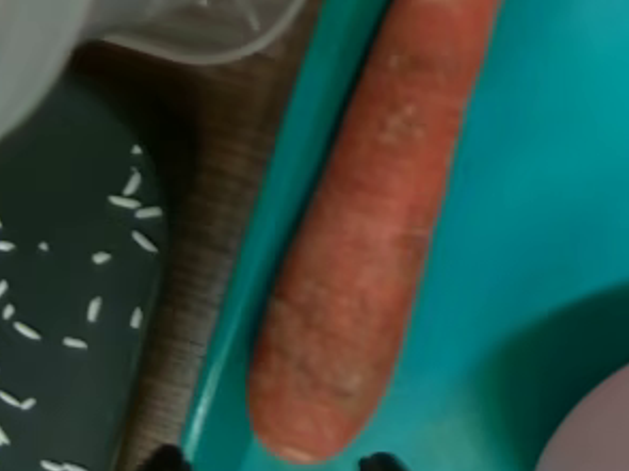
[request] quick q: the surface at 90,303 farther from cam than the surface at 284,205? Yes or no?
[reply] yes
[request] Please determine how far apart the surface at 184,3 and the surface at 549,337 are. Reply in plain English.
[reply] The distance separating the surface at 184,3 and the surface at 549,337 is roughly 10.4 cm.
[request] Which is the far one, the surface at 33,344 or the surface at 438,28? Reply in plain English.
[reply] Of the surface at 33,344 and the surface at 438,28, the camera is farther from the surface at 33,344.
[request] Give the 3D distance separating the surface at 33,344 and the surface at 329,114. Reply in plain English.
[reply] distance from the surface at 33,344 to the surface at 329,114 is roughly 9.9 cm
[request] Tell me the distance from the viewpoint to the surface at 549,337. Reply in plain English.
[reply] Relative to the camera, the surface at 549,337 sits at a depth of 15.3 cm.
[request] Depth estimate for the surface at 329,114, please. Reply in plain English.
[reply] As far as I can tell, the surface at 329,114 is 13.2 cm from the camera.
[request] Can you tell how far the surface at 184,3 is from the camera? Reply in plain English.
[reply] The distance between the lens and the surface at 184,3 is 13.6 cm.
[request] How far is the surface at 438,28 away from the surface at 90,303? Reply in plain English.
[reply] The distance from the surface at 438,28 to the surface at 90,303 is 10.4 cm.
